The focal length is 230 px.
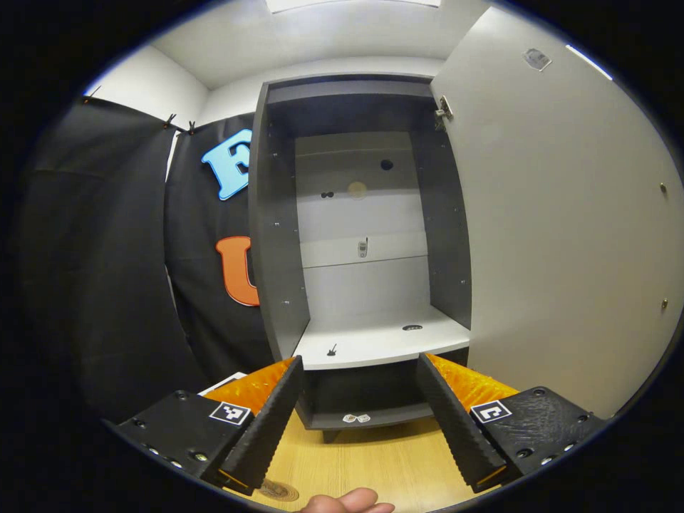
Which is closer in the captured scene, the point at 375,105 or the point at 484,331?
the point at 484,331

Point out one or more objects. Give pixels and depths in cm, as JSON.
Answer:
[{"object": "cabinet", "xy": [278, 235], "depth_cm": 42.9}, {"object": "white shelf", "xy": [381, 343], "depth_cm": 41.9}]

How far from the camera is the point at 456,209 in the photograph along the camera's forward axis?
0.394 meters

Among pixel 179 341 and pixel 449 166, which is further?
pixel 179 341

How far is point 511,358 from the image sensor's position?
0.230m

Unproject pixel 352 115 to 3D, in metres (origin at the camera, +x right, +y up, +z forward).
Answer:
(0.015, 0.383, 0.450)

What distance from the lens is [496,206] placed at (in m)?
0.264

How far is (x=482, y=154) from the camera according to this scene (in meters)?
0.266

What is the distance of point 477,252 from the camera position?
331 millimetres

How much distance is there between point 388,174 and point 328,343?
1.732ft

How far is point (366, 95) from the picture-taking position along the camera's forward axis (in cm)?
34.2

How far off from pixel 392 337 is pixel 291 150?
59.9cm

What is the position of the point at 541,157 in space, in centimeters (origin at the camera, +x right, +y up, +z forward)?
(21.7, 12.9, 15.5)

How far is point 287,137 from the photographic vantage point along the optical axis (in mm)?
523

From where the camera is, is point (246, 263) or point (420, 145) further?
point (246, 263)

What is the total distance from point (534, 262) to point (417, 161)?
484mm

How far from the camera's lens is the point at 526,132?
163 millimetres

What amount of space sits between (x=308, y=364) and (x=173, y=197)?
3.168 ft
